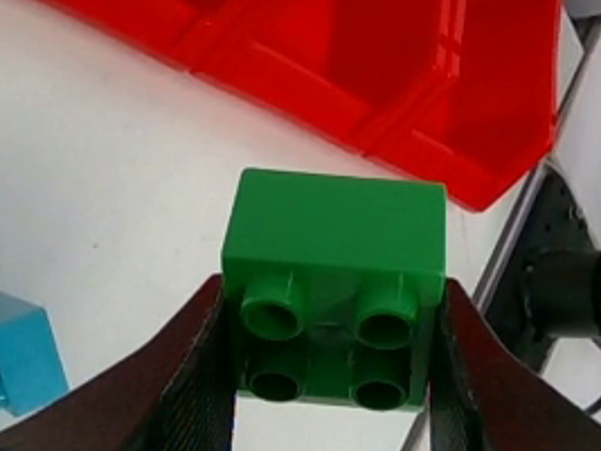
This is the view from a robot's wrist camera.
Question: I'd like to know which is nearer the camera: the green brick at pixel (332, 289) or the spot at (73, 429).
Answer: spot at (73, 429)

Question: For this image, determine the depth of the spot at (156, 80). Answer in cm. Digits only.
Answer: 41.8

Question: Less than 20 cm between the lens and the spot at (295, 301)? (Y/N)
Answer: Y.

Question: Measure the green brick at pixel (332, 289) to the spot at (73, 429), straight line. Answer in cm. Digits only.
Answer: 4.7

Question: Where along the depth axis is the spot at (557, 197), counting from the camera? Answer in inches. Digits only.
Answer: 26.5

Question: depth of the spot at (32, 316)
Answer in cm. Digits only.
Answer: 30.0

